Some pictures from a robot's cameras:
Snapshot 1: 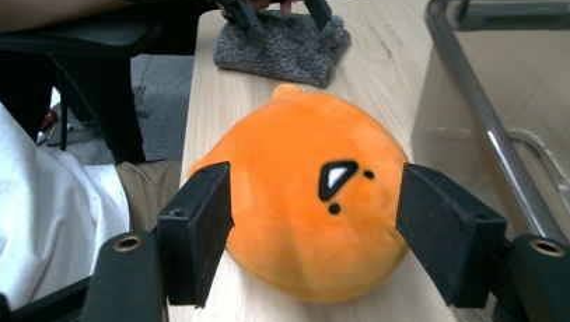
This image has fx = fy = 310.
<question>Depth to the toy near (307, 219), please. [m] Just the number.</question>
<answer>0.154</answer>
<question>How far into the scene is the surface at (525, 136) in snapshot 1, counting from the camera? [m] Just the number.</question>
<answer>0.302</answer>
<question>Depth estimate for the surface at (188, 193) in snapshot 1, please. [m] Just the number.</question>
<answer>0.079</answer>
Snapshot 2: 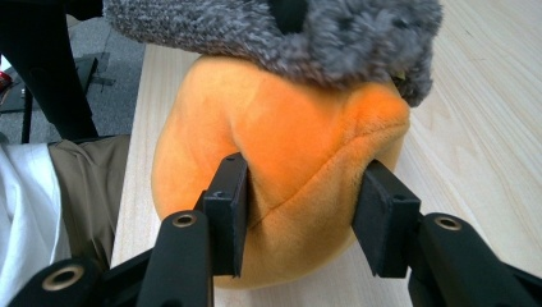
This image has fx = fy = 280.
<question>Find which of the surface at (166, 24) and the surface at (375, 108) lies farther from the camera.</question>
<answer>surface at (166, 24)</answer>
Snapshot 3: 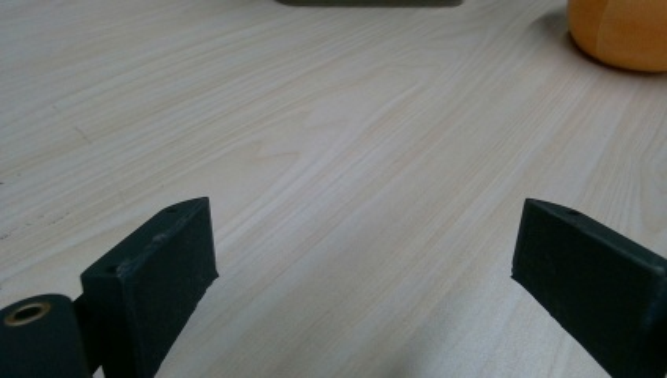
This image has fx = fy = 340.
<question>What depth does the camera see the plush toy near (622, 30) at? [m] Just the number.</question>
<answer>0.260</answer>
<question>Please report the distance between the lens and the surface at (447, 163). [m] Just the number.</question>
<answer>0.199</answer>
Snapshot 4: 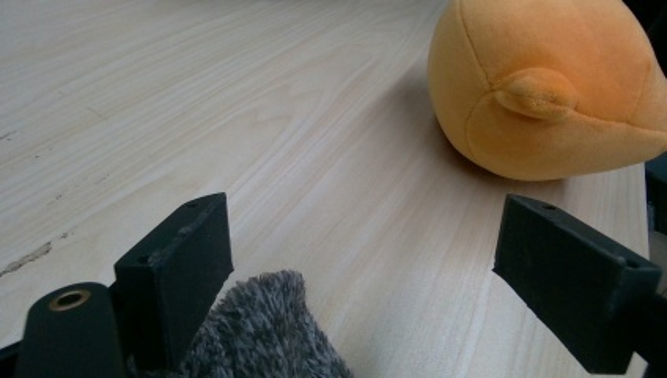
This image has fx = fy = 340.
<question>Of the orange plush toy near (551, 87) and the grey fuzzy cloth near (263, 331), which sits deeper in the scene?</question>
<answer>orange plush toy</answer>
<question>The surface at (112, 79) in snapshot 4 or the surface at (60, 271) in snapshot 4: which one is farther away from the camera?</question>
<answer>surface at (112, 79) in snapshot 4</answer>
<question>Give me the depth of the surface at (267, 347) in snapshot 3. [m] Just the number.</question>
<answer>0.129</answer>
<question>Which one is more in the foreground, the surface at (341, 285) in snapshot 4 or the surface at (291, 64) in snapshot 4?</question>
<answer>surface at (341, 285) in snapshot 4</answer>
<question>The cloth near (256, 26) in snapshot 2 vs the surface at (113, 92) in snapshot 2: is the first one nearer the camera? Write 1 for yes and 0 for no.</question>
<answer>1</answer>
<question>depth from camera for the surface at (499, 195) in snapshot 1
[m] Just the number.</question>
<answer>0.124</answer>
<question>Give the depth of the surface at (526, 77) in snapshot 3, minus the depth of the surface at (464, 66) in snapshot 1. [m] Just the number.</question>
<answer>0.096</answer>
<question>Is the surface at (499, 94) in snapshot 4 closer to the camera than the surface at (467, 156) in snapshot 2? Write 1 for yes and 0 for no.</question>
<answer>1</answer>
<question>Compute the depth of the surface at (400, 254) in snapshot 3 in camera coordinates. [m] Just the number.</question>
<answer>0.159</answer>
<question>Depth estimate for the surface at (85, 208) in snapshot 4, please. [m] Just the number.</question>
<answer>0.169</answer>
